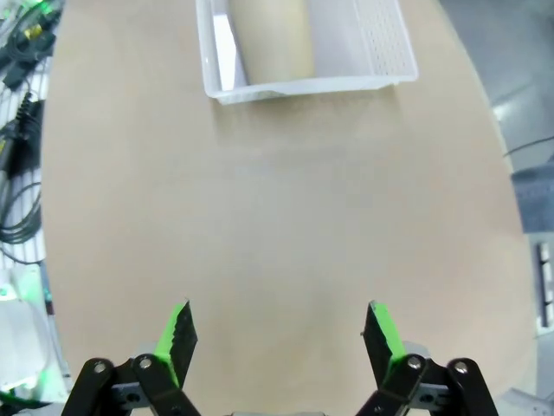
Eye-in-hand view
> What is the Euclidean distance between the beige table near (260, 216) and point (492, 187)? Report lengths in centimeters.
30cm or so.
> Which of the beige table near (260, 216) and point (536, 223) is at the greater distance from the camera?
Point (536, 223) is further.
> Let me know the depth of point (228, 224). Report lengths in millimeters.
Roughly 309mm.
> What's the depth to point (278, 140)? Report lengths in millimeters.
It's about 326mm away.
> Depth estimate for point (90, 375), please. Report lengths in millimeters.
About 78mm from the camera.
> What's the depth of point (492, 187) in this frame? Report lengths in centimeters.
34cm or so.
